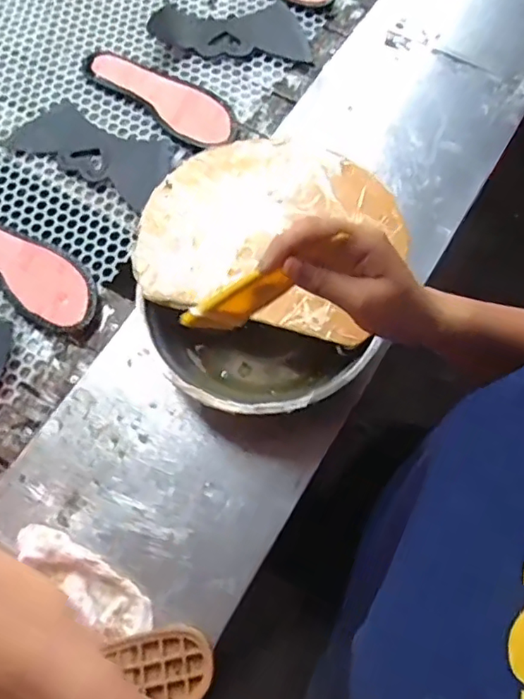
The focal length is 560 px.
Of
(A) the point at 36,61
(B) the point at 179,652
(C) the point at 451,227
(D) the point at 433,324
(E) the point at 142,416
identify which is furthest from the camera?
(A) the point at 36,61

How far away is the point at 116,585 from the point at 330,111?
1.731 feet

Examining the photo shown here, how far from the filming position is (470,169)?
60.0 cm

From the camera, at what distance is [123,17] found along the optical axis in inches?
29.02

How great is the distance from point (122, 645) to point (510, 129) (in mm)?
645

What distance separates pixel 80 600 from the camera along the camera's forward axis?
0.461m

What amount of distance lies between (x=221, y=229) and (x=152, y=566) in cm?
29.9

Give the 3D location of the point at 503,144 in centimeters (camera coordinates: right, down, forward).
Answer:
(27.6, -23.4, 61.4)

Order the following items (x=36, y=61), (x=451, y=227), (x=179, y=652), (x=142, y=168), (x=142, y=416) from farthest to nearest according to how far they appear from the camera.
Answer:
(x=36, y=61), (x=142, y=168), (x=451, y=227), (x=142, y=416), (x=179, y=652)

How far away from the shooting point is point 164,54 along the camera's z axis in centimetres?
71.2

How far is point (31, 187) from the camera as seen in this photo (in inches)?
25.73

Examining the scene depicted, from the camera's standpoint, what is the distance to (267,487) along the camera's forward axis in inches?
19.58

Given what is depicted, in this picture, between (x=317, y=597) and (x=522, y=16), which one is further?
(x=522, y=16)

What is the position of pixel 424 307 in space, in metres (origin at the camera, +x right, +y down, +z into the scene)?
(0.108, -0.028, 0.362)

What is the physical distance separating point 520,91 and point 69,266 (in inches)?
21.86

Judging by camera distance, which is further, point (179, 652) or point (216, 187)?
point (216, 187)

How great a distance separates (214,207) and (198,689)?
1.317 ft

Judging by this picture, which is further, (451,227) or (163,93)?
(163,93)

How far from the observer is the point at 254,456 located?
1.663 ft

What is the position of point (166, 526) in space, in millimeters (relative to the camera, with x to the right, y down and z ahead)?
(-81, 151, 489)

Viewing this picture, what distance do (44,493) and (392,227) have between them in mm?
392

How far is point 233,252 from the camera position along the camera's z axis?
50.1 cm

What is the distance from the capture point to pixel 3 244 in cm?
61.0
